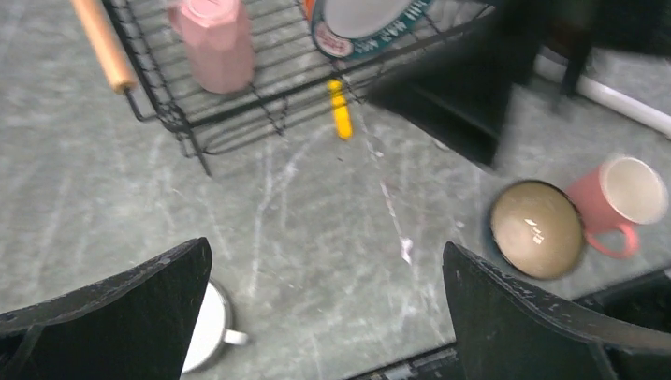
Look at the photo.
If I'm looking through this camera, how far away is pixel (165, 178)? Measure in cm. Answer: 49.9 centimetres.
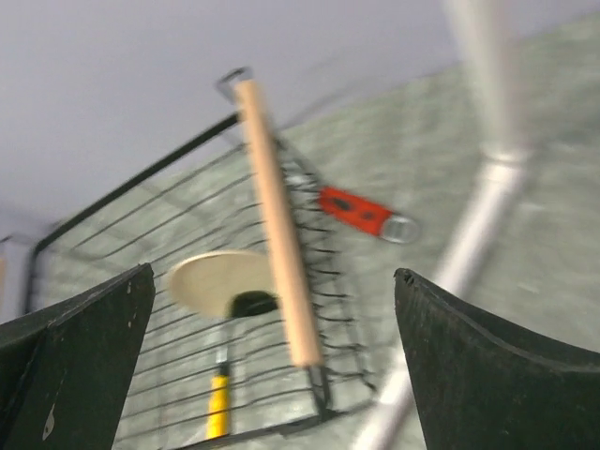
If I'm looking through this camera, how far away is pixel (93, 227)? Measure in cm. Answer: 76.8 centimetres.
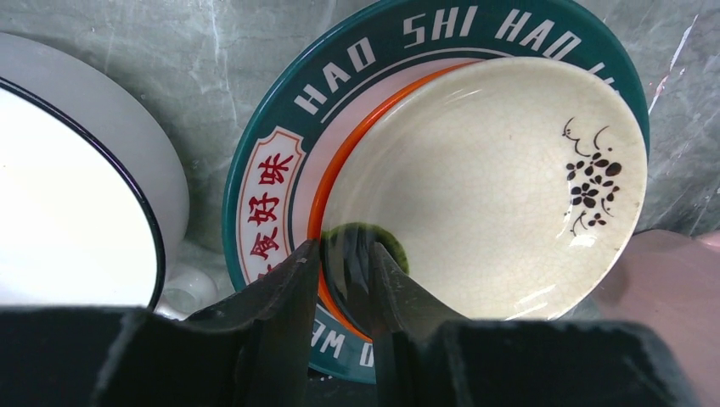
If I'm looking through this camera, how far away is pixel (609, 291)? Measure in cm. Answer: 21.5 centimetres.
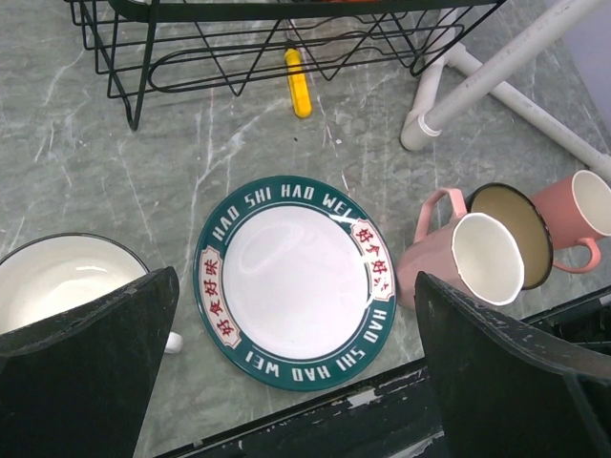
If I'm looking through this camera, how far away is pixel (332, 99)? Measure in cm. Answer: 49.7 centimetres.
